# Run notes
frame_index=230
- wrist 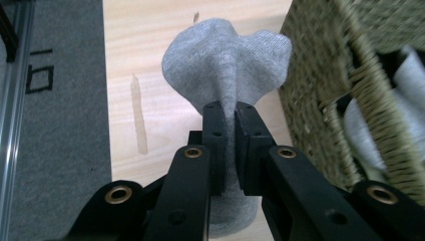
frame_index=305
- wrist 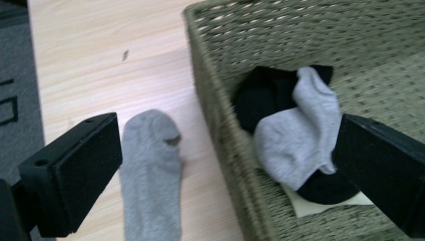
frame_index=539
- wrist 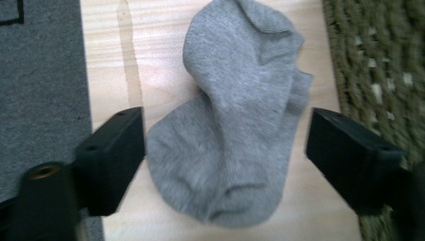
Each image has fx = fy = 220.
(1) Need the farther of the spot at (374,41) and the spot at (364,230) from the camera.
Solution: The spot at (364,230), it's more distant.
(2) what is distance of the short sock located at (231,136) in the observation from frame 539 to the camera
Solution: Around 0.139 m.
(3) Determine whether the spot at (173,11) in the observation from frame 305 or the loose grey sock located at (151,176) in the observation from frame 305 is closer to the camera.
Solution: The loose grey sock located at (151,176) in the observation from frame 305 sits closer.
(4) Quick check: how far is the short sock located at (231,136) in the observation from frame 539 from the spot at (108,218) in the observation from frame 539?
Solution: My estimate is 0.102 m.
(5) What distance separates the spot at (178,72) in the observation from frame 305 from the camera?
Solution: Somewhere near 0.278 m.
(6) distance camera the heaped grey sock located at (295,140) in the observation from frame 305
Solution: Depth: 0.202 m.
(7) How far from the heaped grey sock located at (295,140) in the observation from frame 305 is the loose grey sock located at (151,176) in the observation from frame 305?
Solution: Looks like 0.144 m.
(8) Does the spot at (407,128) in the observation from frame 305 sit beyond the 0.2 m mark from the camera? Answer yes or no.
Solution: Yes.
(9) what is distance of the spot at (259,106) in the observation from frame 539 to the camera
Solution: 0.144 m or so.
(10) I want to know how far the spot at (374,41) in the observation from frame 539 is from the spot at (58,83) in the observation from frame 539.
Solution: Roughly 0.937 m.
